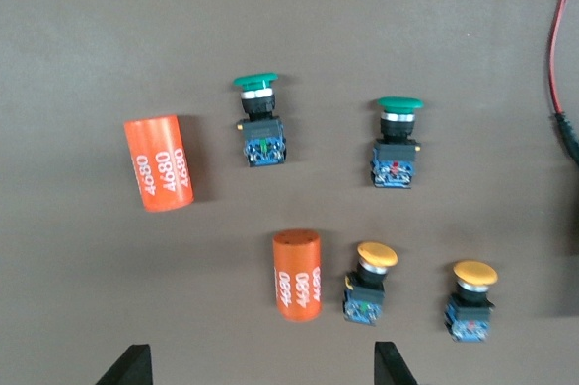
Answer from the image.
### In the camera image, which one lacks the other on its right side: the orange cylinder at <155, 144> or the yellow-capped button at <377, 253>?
the yellow-capped button

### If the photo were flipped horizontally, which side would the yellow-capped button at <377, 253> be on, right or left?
left

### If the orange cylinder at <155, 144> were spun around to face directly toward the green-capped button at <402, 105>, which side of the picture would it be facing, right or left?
right

